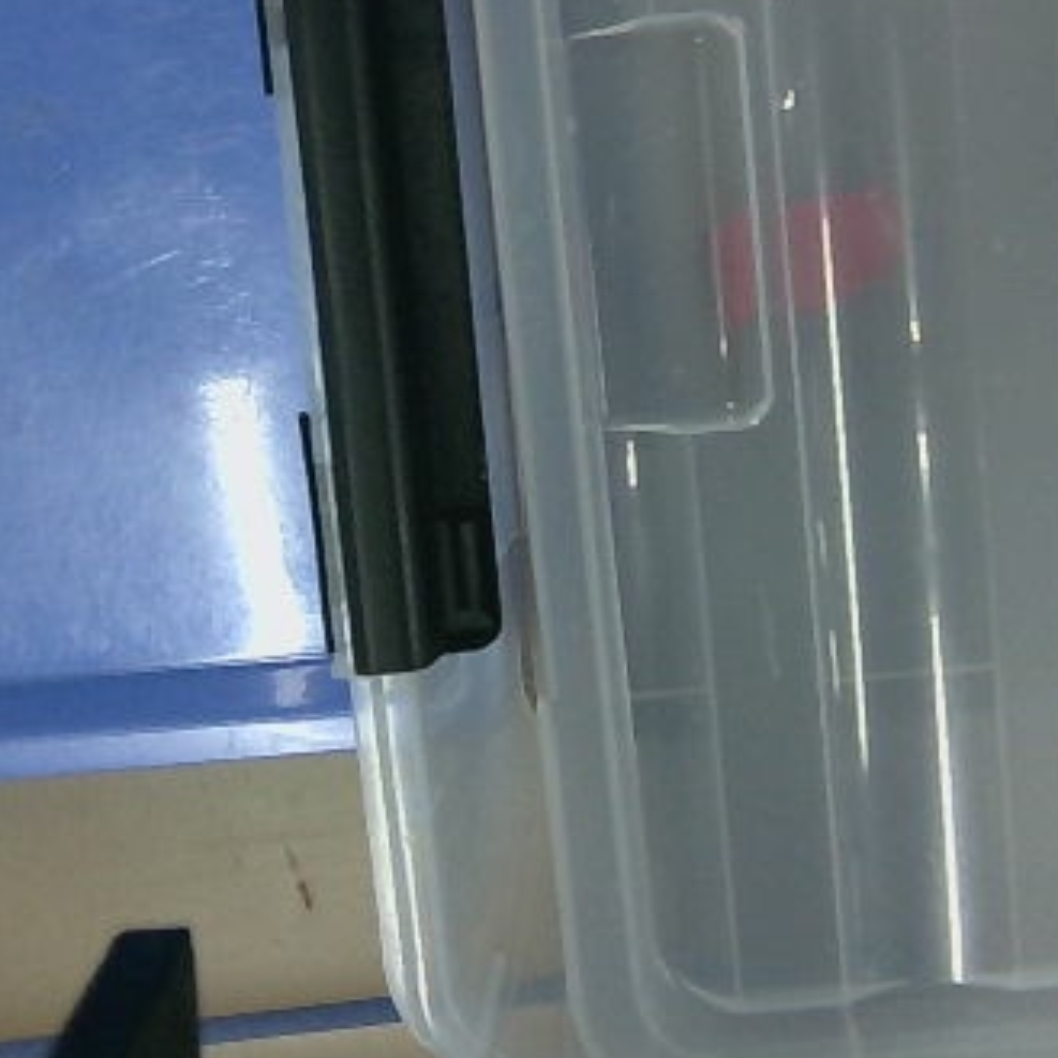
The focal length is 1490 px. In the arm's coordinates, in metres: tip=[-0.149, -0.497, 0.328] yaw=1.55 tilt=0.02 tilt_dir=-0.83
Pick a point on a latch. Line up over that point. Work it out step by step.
Latch: at (384, 239)
Where the gripper would land: (601, 459)
Offset right in the image ≈ -0.048 m
Offset up in the image ≈ 0.074 m
Image right, in the arm's axes = (cos(yaw), sin(yaw)) = (cos(1.55), sin(1.55)) = (0.021, 1.000)
Image up, in the arm's axes = (-sin(yaw), cos(yaw)) = (-1.000, 0.021)
Move = offset right × image right + offset up × image up = -0.048 × (0.021, 1.000) + 0.074 × (-1.000, 0.021) = (-0.075, -0.046) m
New position = tip + move = (-0.149, -0.497) + (-0.075, -0.046) = (-0.224, -0.543) m
Distance to move = √((-0.075)² + (-0.046)²) = 0.088 m
Lined up before the move (within 0.02 m)? 0.088 ≥ 0.02, so no
